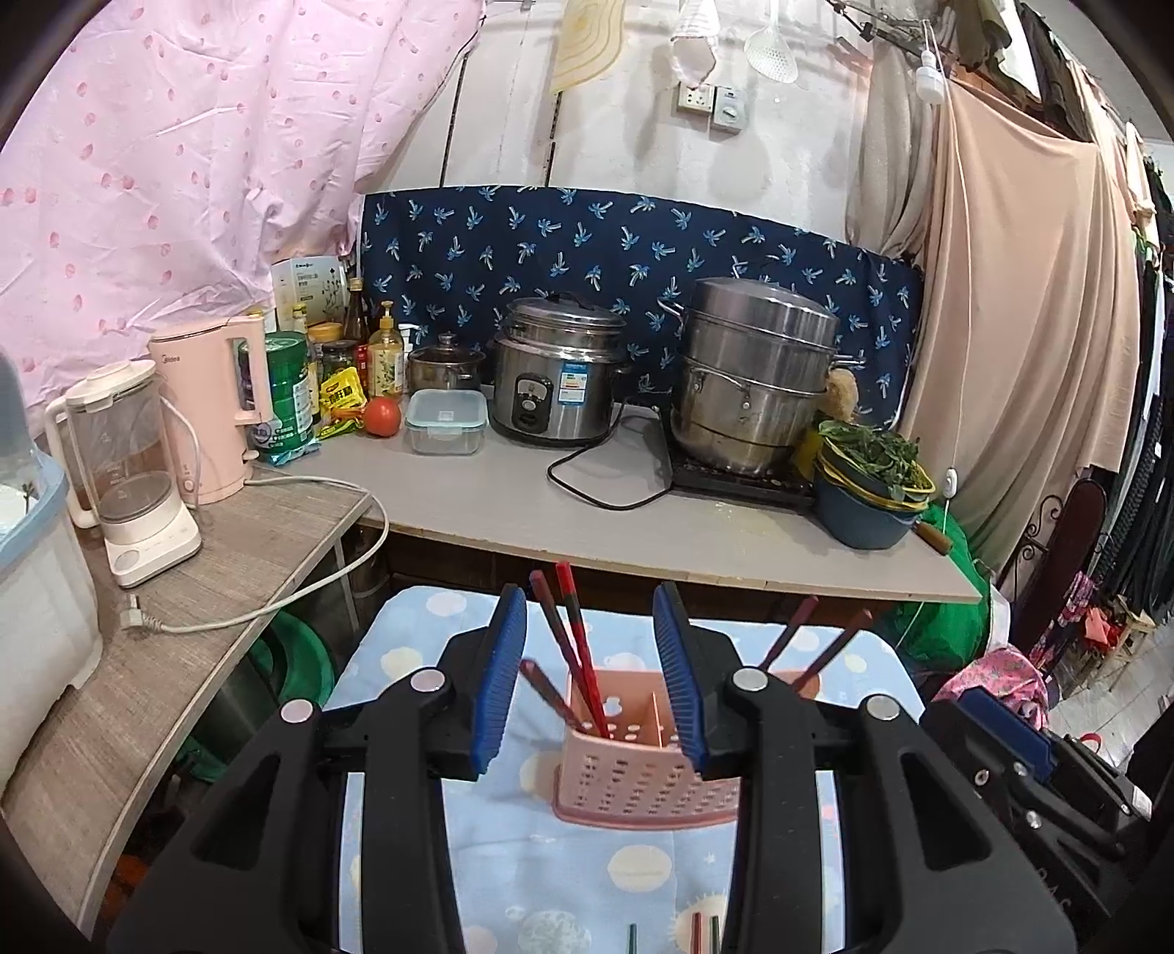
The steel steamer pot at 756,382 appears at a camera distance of 67.7 cm.
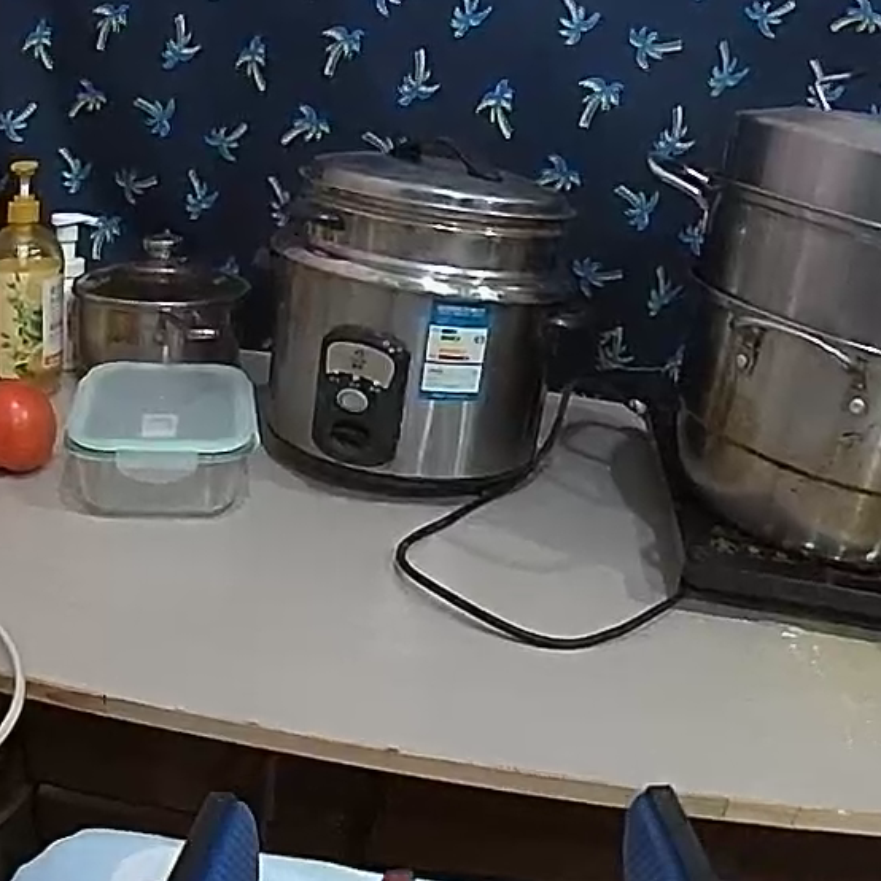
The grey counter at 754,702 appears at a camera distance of 61.8 cm.
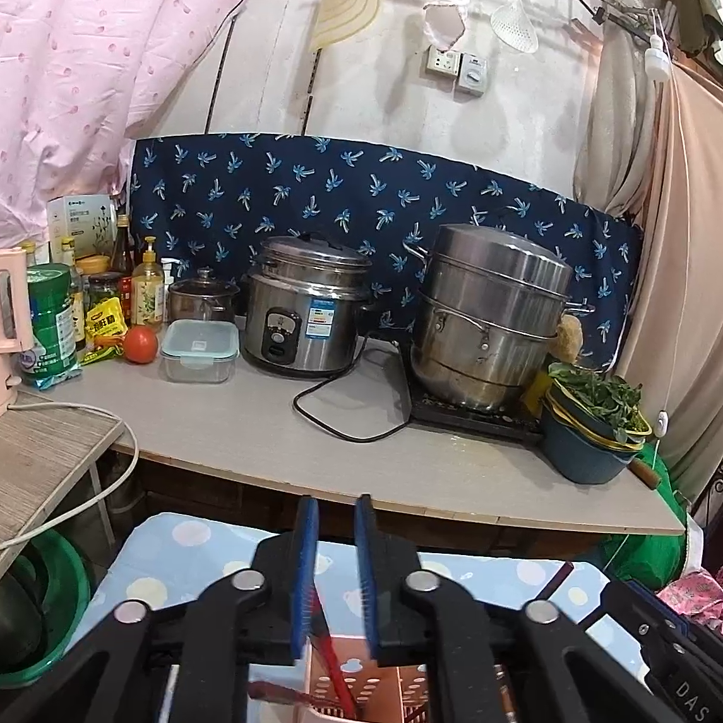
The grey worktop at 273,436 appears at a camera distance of 59.7 cm.
